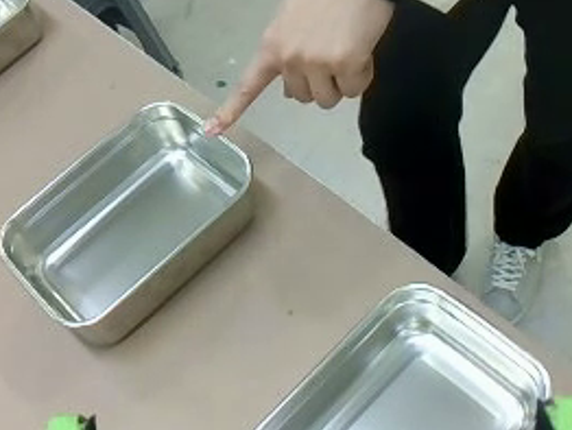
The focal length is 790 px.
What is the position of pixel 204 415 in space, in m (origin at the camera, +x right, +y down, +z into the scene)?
(-0.057, 0.140, 0.536)

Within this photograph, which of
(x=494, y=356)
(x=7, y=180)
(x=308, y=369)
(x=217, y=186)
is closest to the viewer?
(x=494, y=356)

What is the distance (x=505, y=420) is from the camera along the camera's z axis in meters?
0.49

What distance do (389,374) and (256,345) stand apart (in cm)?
9.9

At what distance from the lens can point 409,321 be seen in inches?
20.51

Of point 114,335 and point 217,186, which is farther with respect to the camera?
point 217,186

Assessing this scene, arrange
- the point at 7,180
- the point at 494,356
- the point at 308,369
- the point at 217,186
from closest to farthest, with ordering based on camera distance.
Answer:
the point at 494,356
the point at 308,369
the point at 217,186
the point at 7,180

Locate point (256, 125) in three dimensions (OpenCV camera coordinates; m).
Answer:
(-0.070, -0.213, 1.863)

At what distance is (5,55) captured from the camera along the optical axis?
2.445 ft

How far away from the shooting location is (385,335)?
512 millimetres

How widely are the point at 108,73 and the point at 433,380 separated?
423 millimetres

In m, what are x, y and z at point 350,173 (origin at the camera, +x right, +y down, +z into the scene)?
(0.143, -0.092, 1.744)

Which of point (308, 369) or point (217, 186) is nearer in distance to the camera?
point (308, 369)

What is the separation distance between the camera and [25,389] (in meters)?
0.57

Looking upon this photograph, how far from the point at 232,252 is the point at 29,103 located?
277mm

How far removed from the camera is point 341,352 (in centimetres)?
48.7

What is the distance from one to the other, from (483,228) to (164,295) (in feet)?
3.72

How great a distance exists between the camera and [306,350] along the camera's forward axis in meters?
0.55

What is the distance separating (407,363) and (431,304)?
4.7cm

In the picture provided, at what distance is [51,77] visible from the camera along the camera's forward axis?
74.1 cm

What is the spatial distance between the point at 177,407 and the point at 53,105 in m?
0.33

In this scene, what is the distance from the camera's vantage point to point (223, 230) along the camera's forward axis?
0.58 metres

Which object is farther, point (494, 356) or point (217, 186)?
point (217, 186)
